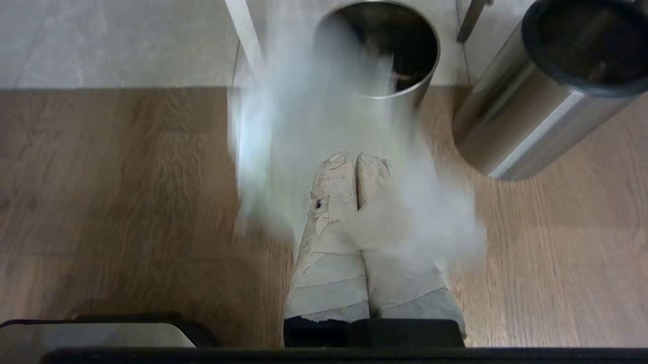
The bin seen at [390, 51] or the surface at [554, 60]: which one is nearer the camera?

The surface at [554, 60]

